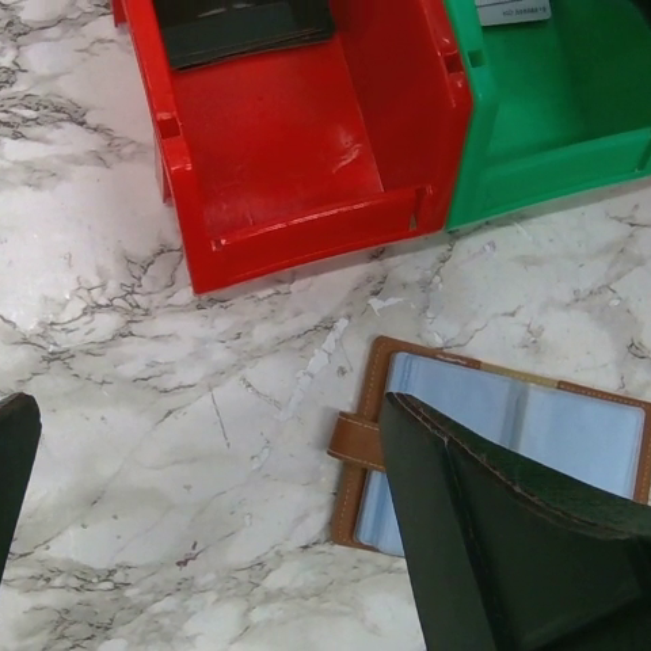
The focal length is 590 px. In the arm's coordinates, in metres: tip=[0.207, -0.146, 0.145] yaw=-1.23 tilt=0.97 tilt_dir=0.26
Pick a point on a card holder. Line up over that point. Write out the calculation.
Card holder: pixel (540, 419)
Where the gripper would land: (189, 397)
Offset right in the image ≈ 0.175 m
Offset up in the image ≈ -0.013 m
Image right, in the arm's axes = (cos(yaw), sin(yaw)) = (cos(-1.23), sin(-1.23)) = (0.334, -0.942)
Image up, in the arm's axes = (-sin(yaw), cos(yaw)) = (0.942, 0.334)
Move = offset right · image right + offset up · image up = 0.175 · (0.334, -0.942) + (-0.013) · (0.942, 0.334) = (0.046, -0.169) m
New position = tip + move = (0.207, -0.146) + (0.046, -0.169) = (0.253, -0.315) m
Length of the move = √(0.046² + (-0.169)²) = 0.175 m
Lined up before the move (within 0.02 m)? 0.175 ≥ 0.02, so no
